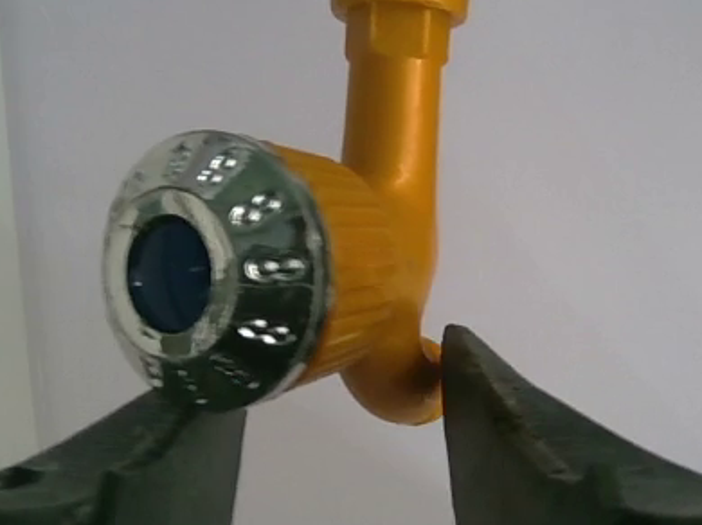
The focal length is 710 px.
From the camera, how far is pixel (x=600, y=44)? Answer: Somewhere near 75.9 cm.
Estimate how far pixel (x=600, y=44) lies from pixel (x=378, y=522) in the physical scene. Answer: It comes to 55.5 cm.
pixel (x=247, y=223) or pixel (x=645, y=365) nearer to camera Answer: Pixel (x=247, y=223) is closer.
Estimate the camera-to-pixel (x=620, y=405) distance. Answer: The camera is 69.4 cm from pixel (x=620, y=405).
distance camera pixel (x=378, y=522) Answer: Somewhere near 69.5 cm.
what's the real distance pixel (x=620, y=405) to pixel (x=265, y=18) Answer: About 55.3 cm apart.
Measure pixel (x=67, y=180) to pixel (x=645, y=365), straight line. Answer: That's roughly 62.5 cm.
